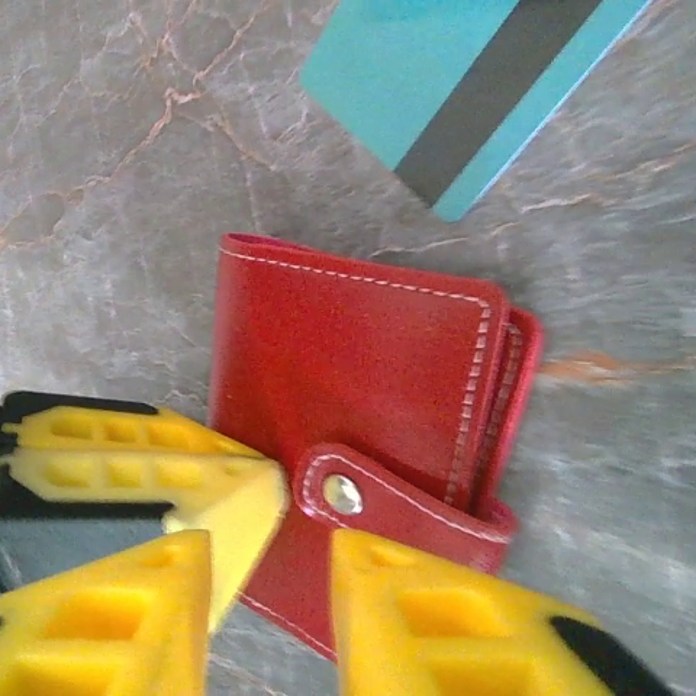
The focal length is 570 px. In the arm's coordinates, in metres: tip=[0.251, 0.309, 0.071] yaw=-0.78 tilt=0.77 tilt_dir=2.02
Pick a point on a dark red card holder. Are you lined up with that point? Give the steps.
Dark red card holder: at (353, 348)
Where the gripper would land, going straight down: (389, 481)
Gap right in the picture ≈ -0.011 m
Gap up in the picture ≈ 0.027 m
Picture right, in the arm's axes = (cos(yaw), sin(yaw)) = (cos(-0.78), sin(-0.78)) = (0.711, -0.703)
Picture up, in the arm's axes = (-sin(yaw), cos(yaw)) = (0.703, 0.711)
Move = gap right × picture right + gap up × picture up = -0.011 × (0.711, -0.703) + 0.027 × (0.703, 0.711) = (0.011, 0.027) m
New position = tip + move = (0.251, 0.309) + (0.011, 0.027) = (0.262, 0.336) m
Length of the move = √(0.011² + 0.027²) = 0.029 m
Lined up (within 0.02 m)? 0.029 ≥ 0.02, so no
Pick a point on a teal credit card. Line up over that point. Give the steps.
Teal credit card: at (454, 81)
Where the gripper would land, going straight down: (389, 481)
Gap right in the picture ≈ 0.002 m
Gap up in the picture ≈ 0.082 m
Picture right, in the arm's axes = (cos(yaw), sin(yaw)) = (cos(-0.78), sin(-0.78)) = (0.711, -0.703)
Picture up, in the arm's axes = (-sin(yaw), cos(yaw)) = (0.703, 0.711)
Move = gap right × picture right + gap up × picture up = 0.002 × (0.711, -0.703) + 0.082 × (0.703, 0.711) = (0.059, 0.057) m
New position = tip + move = (0.251, 0.309) + (0.059, 0.057) = (0.310, 0.366) m
Length of the move = √(0.059² + 0.057²) = 0.082 m
Lined up to begin with (within 0.02 m)? 0.082 ≥ 0.02, so no
